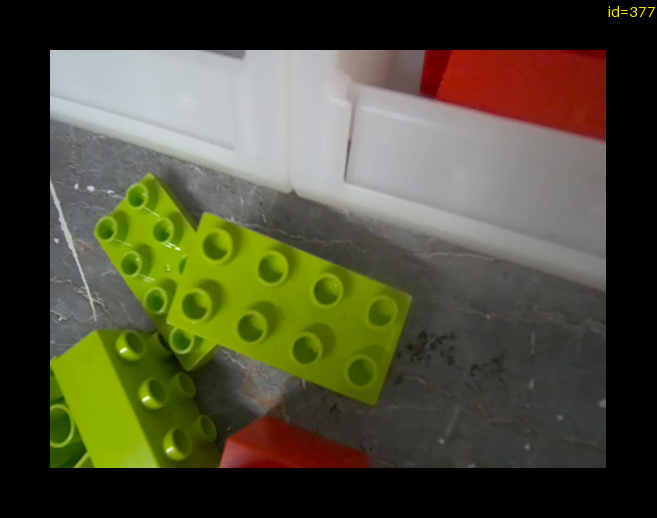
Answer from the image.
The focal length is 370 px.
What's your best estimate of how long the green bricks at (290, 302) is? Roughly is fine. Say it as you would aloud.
six centimetres
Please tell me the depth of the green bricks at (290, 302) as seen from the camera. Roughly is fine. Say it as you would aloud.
ten centimetres
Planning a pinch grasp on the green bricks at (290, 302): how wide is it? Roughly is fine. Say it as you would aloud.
three centimetres
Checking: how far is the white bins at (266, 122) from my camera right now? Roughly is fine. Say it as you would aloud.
nine centimetres
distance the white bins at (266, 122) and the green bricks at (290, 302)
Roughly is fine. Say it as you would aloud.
four centimetres
